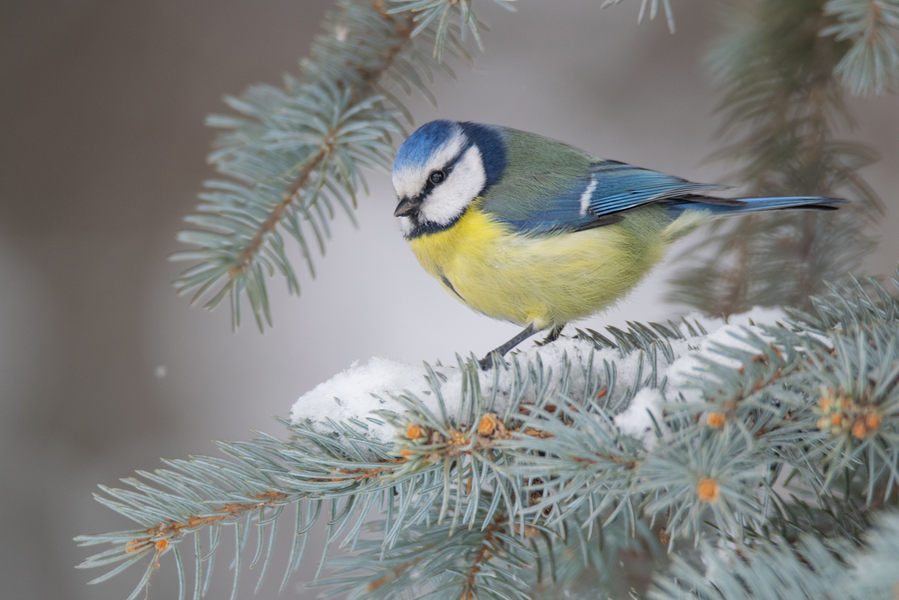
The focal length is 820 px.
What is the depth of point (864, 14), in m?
0.161
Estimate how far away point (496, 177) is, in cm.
21.6
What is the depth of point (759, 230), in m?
0.224
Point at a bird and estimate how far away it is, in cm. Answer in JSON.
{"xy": [546, 220], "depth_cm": 20.3}
